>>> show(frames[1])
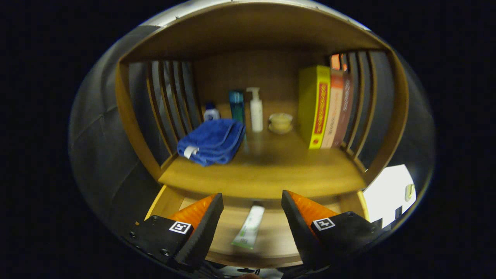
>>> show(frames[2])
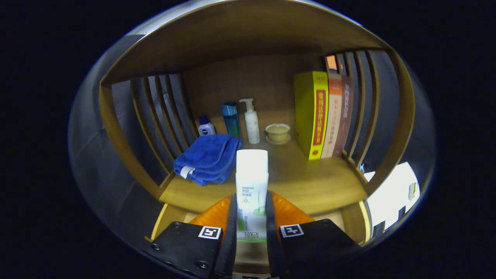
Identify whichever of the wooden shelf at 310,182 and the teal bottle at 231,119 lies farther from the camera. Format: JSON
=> {"result": "teal bottle"}
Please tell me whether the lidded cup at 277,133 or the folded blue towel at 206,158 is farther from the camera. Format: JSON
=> {"result": "lidded cup"}
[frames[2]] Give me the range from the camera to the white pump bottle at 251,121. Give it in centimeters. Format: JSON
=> {"result_cm": 43.3}
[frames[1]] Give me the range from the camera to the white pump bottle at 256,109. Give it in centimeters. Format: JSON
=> {"result_cm": 43.7}
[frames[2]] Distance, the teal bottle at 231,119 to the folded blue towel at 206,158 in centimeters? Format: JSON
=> {"result_cm": 17.5}
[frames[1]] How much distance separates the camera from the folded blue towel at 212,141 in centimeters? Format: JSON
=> {"result_cm": 32.6}
